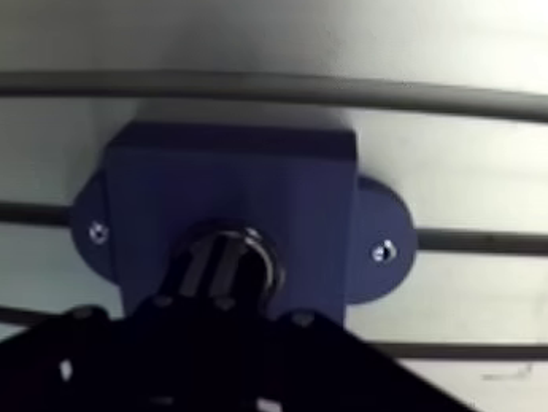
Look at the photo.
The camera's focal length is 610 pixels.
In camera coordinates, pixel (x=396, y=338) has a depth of 0.225 m.
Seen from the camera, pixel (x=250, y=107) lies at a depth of 0.191 m.
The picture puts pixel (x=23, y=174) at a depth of 0.210 m.
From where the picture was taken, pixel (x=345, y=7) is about 0.174 m away.
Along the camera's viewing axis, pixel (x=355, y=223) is 0.195 m out.
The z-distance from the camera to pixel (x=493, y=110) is 0.189 m.
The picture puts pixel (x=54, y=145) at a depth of 0.204 m.
